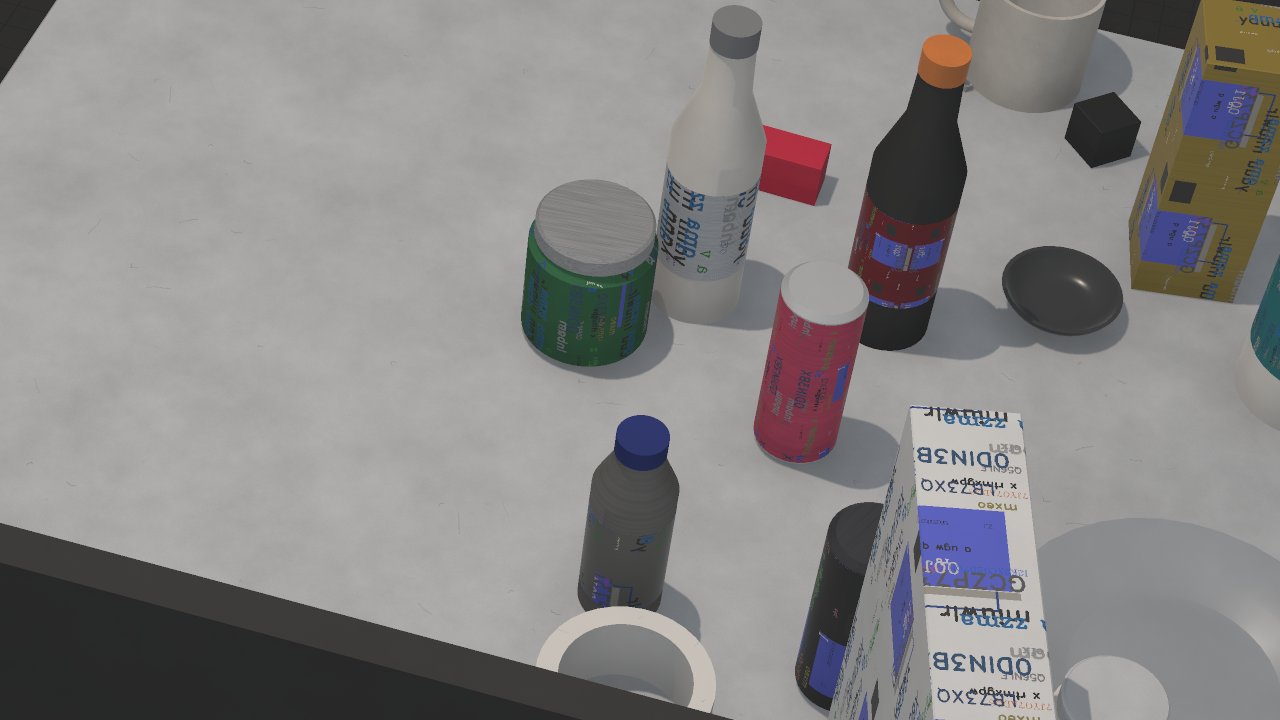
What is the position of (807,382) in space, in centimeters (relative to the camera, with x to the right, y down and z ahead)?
(10.1, 1.4, 155.2)

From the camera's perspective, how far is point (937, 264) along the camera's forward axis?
1.641 m

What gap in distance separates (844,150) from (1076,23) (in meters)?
0.185

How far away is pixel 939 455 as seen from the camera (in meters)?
1.219

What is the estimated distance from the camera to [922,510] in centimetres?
119.4

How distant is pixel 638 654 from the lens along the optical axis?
1.471m

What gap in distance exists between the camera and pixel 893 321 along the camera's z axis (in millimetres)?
1667

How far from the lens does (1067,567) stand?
155.7 cm

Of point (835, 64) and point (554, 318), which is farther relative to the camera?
point (835, 64)

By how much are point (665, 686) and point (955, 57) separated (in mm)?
411

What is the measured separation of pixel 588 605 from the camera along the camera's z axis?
1.509 metres

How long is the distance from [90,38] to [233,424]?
379mm

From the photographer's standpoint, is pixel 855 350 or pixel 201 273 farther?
pixel 201 273

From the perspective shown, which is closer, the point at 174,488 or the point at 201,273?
the point at 174,488

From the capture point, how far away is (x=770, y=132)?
1770 millimetres

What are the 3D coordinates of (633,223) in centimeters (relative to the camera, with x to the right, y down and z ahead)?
(-0.4, -8.5, 160.4)

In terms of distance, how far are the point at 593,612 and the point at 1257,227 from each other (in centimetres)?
54.7

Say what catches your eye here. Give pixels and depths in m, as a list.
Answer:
- bottle [913, 201]: 1.589 m
